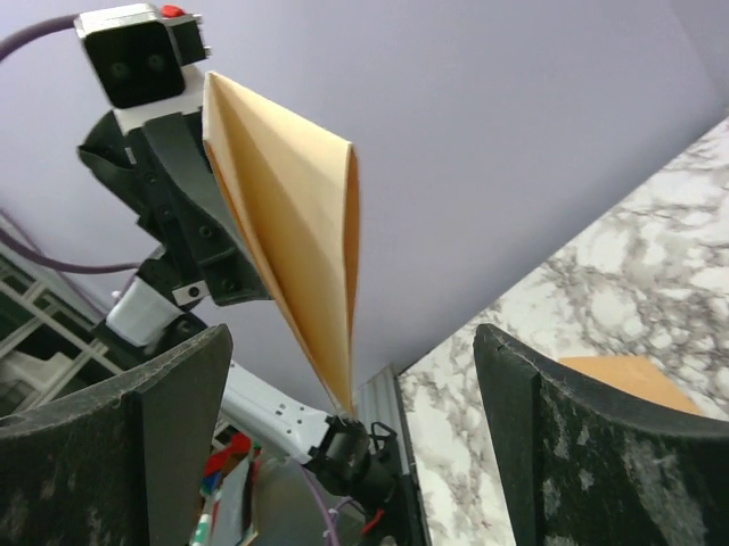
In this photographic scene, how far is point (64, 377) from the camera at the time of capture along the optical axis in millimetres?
2265

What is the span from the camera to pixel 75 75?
676mm

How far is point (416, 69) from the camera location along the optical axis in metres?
0.71

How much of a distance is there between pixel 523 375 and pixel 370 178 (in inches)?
27.46

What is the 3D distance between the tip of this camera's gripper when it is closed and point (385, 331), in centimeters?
74.1

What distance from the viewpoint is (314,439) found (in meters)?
0.58

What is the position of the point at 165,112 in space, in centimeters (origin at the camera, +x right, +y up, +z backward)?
(-11.1, 9.0, -24.3)

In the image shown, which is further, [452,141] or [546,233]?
[546,233]

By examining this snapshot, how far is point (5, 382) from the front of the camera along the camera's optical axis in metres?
2.04

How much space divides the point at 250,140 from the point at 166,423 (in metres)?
0.07

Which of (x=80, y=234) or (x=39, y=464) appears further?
(x=80, y=234)

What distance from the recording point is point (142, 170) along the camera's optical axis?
230 mm

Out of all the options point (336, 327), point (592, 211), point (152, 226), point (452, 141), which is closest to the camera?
point (336, 327)

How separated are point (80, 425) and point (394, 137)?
2.387ft

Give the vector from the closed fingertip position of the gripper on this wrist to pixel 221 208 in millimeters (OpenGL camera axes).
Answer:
(-60, 50, -52)

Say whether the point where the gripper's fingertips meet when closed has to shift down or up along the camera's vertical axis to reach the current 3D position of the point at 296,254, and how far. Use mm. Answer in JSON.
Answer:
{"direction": "up", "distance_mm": 26}

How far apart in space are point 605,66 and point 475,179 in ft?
0.89

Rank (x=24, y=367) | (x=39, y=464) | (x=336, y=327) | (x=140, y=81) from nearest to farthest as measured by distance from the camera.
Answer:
1. (x=39, y=464)
2. (x=336, y=327)
3. (x=140, y=81)
4. (x=24, y=367)

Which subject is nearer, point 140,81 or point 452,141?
point 140,81

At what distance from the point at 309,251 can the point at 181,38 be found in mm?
183

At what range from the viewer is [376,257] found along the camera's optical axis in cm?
82.6

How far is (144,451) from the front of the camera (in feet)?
0.30

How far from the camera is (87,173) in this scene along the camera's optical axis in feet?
2.38

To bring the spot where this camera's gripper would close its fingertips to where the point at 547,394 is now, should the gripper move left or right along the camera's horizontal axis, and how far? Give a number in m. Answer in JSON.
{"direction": "right", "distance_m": 0.041}

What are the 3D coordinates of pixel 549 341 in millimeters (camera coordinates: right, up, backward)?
(261, -94, -639)

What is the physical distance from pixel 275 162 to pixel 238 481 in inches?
38.07

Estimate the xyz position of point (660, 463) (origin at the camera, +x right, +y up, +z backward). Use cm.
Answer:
(3.6, -2.3, -5.4)
